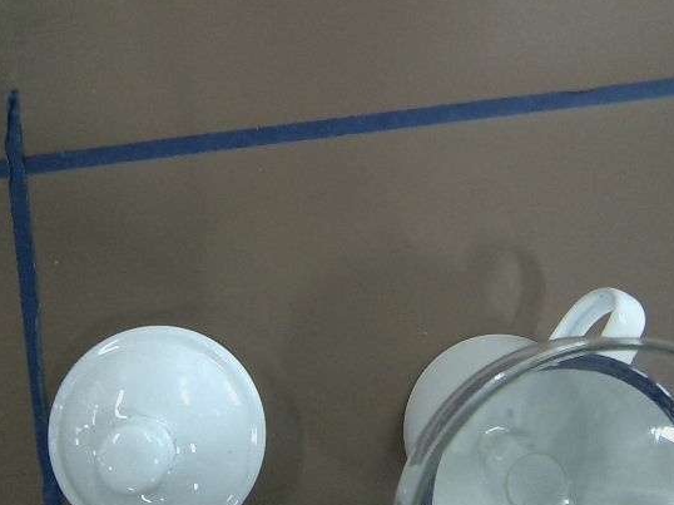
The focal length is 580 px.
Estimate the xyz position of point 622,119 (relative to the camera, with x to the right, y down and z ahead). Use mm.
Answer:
(153, -71, 305)

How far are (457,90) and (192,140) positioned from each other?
144 mm

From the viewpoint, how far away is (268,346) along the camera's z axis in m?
0.309

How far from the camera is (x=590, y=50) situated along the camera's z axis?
12.00 inches

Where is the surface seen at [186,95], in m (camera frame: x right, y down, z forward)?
(-0.080, -0.083, 0.309)

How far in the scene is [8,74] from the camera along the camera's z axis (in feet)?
1.021

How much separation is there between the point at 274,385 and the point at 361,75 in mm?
170

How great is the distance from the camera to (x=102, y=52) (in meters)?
0.310

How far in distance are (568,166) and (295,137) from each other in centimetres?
14.6

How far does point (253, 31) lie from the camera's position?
1.012 feet

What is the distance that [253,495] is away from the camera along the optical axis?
1.017 ft

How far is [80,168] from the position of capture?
0.310 m

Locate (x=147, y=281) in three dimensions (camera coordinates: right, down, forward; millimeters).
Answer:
(-100, 15, 310)

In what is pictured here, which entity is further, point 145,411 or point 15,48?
point 15,48

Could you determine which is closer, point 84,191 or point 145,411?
point 145,411

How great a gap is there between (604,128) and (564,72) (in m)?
0.037

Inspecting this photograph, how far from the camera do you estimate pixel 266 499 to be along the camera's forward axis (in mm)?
310

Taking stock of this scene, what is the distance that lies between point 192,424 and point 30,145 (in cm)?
16.9

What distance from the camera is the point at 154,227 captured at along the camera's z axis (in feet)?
1.016

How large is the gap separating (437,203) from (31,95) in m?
0.223

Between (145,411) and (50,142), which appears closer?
(145,411)
